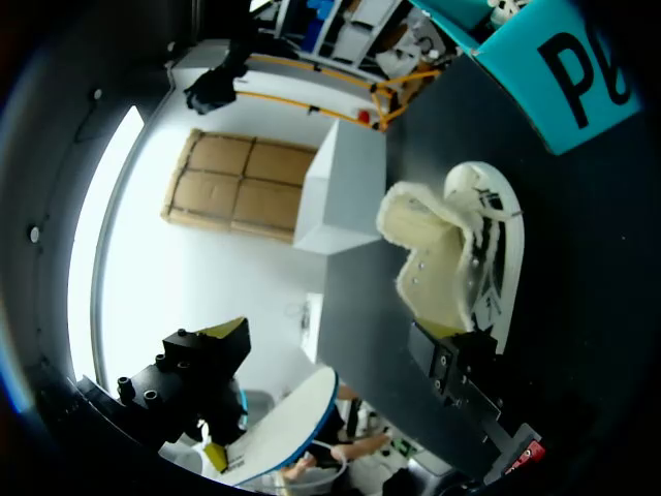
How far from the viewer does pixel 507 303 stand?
6.22 inches

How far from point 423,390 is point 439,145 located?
402 mm

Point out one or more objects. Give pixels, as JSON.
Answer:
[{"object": "insole", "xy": [294, 414]}]

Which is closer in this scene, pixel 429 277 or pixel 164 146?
pixel 429 277

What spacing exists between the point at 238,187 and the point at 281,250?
572mm

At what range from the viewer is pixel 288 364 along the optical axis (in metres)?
1.475

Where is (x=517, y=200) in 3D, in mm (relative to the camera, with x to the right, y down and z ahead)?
(211, -50, 178)

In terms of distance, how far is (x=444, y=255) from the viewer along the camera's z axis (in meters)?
0.219

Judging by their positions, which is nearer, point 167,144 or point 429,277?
point 429,277

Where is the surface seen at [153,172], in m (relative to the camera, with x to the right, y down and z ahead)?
(-1.544, -0.635, 1.358)

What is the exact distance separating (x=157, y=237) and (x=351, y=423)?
2.258 meters

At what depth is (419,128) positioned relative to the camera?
387 millimetres

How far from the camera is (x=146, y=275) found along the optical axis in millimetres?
1224

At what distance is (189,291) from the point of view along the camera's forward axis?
4.377 feet

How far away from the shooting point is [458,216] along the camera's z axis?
0.149 meters

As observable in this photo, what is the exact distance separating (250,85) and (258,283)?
1898 millimetres

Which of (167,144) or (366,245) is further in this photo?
(167,144)

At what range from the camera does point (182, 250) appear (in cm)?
136.6
